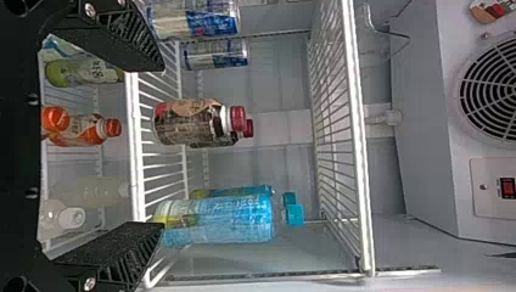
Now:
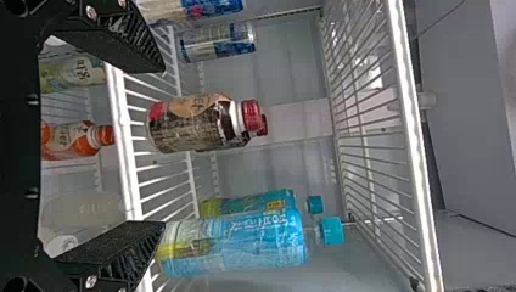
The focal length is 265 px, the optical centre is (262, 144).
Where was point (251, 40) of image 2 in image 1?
[244, 56]
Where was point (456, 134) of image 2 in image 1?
[415, 148]
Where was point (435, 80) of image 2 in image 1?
[401, 101]
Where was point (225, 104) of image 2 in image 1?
[217, 107]
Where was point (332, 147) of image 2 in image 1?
[312, 153]
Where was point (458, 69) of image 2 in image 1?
[417, 93]
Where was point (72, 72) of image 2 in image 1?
[88, 71]
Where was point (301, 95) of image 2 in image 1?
[287, 105]
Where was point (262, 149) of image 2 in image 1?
[250, 150]
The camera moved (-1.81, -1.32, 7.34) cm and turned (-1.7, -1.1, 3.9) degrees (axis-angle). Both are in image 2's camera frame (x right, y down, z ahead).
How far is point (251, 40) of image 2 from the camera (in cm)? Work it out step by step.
Match in image 1: (244, 56)
Lens distortion: small
Without the rotation = (244, 56) rotated by (1.7, 1.1, -3.9) degrees = (243, 49)
Shift in y = 49 − 40 = 9 px, too small to triangulate
Depth ≈ 43.4 cm
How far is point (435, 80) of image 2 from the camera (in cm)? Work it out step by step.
Match in image 1: (401, 101)
Lens distortion: small
Without the rotation = (401, 101) rotated by (1.7, 1.1, -3.9) degrees = (405, 83)
Shift in x = 405 − 435 = -30 px
Pixels from centre = 405 − 262 = 143 px
Depth = (focal length × move right − pixels from centre × move ahead) / shift = (265 × (-1.81) − 143 × 7.34) / (-30) = (-479.65 − 1049.62) / (-30) = -1529.27 / (-30) = 51.0 cm
